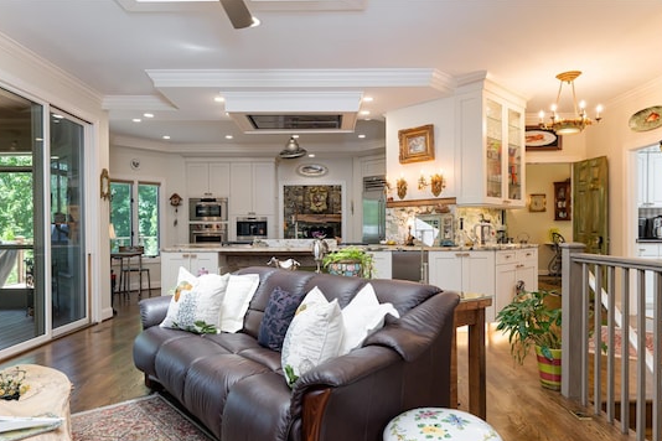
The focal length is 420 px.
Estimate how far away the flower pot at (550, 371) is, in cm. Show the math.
Edge pixels: (549, 348), (549, 389)
Physical size ≈ 28.7 cm
Size in the image = 389 - 348 = 41 px
Depth = focal length × physical size / size in the image = 420 × 28.7 / 41 = 294.0 cm
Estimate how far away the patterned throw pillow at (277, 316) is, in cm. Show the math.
Edge pixels: (288, 290), (265, 348)
Physical size ≈ 35.4 cm
Size in the image = √((288 - 265)² + (348 - 290)²) = 62 px
Depth = focal length × physical size / size in the image = 420 × 35.4 / 62 = 239.8 cm
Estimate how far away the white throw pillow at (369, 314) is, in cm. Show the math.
Edge pixels: (339, 353), (396, 309)
Physical size ≈ 32.0 cm
Size in the image = √((396 - 339)² + (353 - 309)²) = 72 px
Depth = focal length × physical size / size in the image = 420 × 32.0 / 72 = 186.7 cm
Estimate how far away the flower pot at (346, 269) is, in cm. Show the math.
Edge pixels: (327, 268), (362, 268)
Physical size ≈ 21.7 cm
Size in the image = 362 - 327 = 35 px
Depth = focal length × physical size / size in the image = 420 × 21.7 / 35 = 260.4 cm
